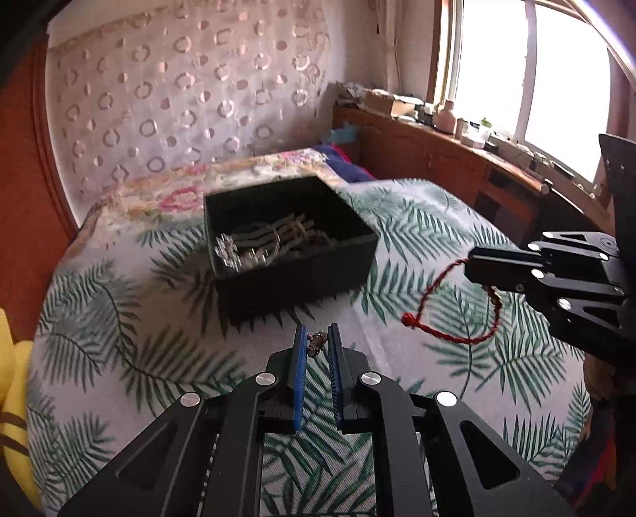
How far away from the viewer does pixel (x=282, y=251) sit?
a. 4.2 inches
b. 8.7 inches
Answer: b.
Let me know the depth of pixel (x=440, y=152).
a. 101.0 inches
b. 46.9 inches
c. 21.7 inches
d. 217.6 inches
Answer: b.
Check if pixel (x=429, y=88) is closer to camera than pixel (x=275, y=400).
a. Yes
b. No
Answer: b.
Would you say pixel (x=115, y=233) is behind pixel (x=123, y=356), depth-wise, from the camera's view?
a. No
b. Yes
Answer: b.
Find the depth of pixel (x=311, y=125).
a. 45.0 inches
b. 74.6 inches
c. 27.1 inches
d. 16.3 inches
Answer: b.
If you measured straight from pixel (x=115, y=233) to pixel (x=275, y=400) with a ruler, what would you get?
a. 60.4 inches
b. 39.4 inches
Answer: b.
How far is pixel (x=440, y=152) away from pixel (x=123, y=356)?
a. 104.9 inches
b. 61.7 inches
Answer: b.
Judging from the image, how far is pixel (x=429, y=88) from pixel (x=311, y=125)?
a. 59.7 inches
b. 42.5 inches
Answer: b.
